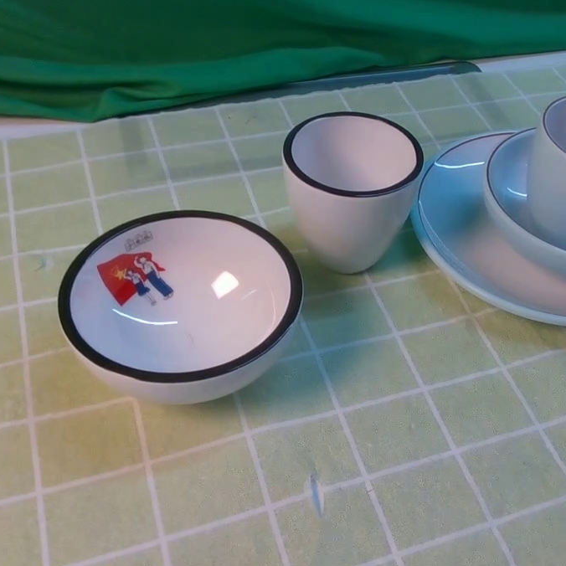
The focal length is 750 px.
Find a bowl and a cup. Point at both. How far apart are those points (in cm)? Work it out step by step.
Bowl: at (182, 287), depth ~ 41.0 cm
Cup: at (350, 153), depth ~ 43.9 cm
Gap across the image ~ 11.9 cm
Depth gap = 43.9 - 41.0 = 2.9 cm
Distance = sqrt(gap across the image**2 + depth gap**2) = sqrt(11.9**2 + 2.9**2) = 12.2 cm
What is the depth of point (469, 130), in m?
0.56
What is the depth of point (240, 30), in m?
0.56
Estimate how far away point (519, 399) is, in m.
0.40
